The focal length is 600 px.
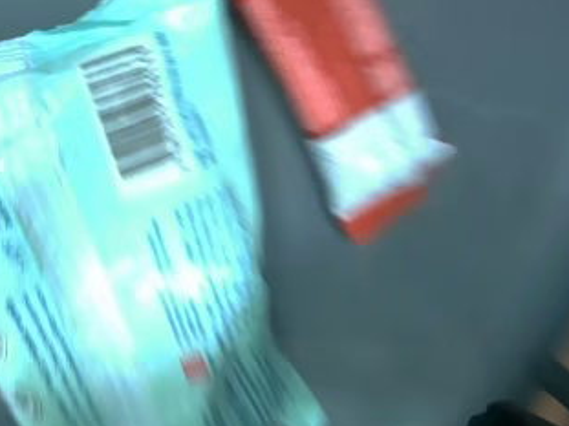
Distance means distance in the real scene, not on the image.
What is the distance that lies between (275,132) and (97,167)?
0.054 metres

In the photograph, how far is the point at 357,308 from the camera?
180mm

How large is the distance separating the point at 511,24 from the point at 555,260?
0.239ft

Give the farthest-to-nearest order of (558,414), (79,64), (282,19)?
(558,414) → (282,19) → (79,64)

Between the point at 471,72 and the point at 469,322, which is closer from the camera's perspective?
the point at 471,72

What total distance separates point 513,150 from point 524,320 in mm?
56

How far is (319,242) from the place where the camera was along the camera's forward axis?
169 mm

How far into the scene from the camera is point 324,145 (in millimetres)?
151

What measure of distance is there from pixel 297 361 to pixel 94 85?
10.6cm

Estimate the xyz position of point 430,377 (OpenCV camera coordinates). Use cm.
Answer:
(4.6, 5.3, 19.8)

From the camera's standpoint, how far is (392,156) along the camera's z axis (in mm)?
158

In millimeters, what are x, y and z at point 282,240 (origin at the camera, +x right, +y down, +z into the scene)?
(-1, 8, 165)

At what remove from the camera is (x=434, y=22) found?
0.508 ft

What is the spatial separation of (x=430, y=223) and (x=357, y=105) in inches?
1.84

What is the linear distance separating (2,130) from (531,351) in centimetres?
16.9

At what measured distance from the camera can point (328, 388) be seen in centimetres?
18.7

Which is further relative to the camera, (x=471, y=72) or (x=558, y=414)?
(x=558, y=414)

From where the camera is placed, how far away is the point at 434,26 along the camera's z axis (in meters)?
0.155

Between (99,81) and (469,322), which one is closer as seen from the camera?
(99,81)

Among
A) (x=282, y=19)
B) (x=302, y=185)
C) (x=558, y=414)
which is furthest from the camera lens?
(x=558, y=414)

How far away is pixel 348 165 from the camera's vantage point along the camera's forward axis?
0.511 feet

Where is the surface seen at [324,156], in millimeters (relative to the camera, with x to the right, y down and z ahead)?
(9, -14, 153)

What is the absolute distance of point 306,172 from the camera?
0.160 m
